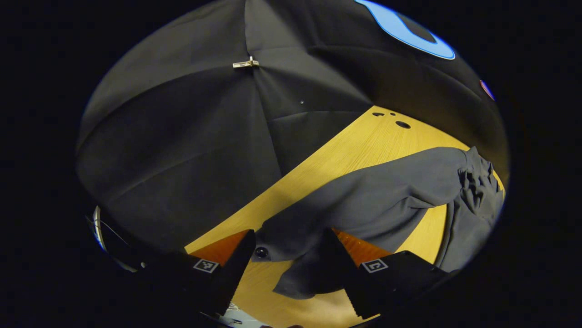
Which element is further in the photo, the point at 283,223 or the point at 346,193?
the point at 346,193

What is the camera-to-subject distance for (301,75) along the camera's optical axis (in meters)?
0.446

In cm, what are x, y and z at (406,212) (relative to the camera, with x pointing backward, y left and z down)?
(-13.6, -15.2, 6.7)

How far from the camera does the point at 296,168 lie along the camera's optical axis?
25.6 cm

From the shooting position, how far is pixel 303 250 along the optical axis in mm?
132

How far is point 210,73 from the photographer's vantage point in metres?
0.338

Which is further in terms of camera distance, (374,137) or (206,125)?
(206,125)

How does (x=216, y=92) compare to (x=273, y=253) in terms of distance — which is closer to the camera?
(x=273, y=253)

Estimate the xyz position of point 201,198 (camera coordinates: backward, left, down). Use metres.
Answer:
(-0.552, 0.397, 0.160)

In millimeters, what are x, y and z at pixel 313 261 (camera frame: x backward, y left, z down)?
(-121, -24, 111)

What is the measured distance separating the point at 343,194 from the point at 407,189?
9.5 centimetres

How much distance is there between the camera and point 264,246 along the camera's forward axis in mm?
137

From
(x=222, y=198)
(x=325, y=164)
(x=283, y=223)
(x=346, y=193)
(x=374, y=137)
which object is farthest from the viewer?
(x=222, y=198)

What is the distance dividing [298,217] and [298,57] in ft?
1.913

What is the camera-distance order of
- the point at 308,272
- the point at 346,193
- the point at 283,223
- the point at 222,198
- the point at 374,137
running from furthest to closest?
1. the point at 222,198
2. the point at 374,137
3. the point at 346,193
4. the point at 283,223
5. the point at 308,272

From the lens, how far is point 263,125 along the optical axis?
52.9cm

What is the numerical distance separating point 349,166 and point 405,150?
0.570 feet

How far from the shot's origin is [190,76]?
0.306 m

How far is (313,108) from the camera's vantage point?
531 mm

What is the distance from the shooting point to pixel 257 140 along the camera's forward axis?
55.3 centimetres

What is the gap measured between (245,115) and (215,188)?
36.5 cm

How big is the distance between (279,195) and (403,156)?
277 millimetres

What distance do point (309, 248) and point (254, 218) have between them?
82mm
